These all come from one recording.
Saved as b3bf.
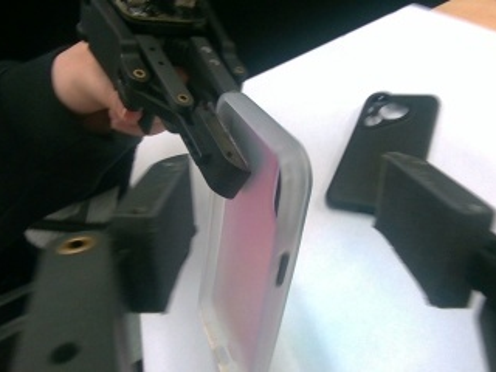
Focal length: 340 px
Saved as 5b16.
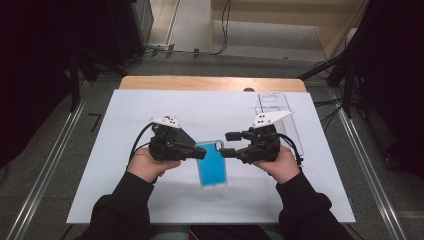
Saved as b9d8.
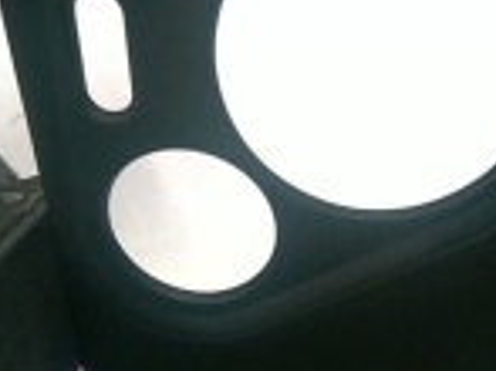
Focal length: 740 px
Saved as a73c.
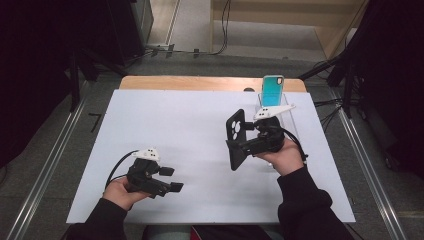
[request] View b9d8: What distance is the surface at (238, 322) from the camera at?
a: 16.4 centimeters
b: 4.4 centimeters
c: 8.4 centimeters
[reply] c
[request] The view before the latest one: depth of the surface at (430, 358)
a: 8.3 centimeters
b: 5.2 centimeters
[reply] a
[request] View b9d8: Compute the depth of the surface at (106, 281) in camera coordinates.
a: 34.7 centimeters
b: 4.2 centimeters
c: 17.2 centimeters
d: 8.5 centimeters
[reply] d
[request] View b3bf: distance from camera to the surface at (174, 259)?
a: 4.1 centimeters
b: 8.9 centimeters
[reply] b
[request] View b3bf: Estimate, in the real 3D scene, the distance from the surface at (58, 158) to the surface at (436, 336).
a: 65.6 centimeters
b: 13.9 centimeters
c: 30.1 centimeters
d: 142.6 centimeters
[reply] c
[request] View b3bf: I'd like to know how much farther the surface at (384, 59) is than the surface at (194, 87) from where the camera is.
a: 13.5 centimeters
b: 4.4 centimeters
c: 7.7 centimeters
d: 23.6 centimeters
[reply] d
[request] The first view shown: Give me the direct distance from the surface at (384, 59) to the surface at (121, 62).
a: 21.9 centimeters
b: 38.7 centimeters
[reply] b
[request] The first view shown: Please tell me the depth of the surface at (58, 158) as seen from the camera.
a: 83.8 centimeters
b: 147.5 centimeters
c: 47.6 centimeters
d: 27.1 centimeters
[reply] d
